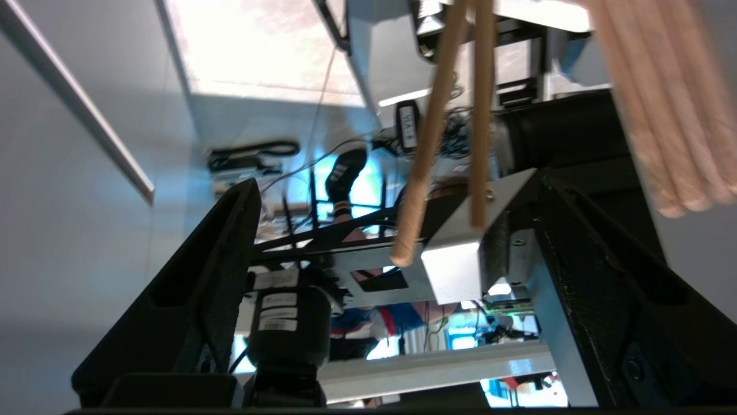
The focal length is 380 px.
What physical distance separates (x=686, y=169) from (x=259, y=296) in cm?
35.6

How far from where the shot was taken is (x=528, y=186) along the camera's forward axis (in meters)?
0.333

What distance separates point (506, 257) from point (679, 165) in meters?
0.235

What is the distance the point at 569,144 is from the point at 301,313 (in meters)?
0.310

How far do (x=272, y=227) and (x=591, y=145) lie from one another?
5.799ft

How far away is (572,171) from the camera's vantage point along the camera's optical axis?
1.080 feet

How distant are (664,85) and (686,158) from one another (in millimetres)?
25

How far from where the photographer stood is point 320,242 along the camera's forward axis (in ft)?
1.231

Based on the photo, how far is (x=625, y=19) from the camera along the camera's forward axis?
123 mm

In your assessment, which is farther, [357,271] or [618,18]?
[357,271]

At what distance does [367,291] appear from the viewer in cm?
42.2

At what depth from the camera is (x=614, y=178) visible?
0.310 meters

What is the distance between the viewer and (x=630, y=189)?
0.300 m

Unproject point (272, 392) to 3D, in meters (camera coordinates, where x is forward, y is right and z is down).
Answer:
(0.351, -0.090, 0.171)

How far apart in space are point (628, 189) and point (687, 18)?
222mm

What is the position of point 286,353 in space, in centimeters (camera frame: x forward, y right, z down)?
(35.2, -7.7, 13.3)

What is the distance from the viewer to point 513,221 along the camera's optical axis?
0.326 meters

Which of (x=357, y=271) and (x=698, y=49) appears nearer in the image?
(x=698, y=49)

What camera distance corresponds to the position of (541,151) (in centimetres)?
36.9

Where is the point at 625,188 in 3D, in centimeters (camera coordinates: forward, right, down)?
(30.1, 20.9, -1.9)
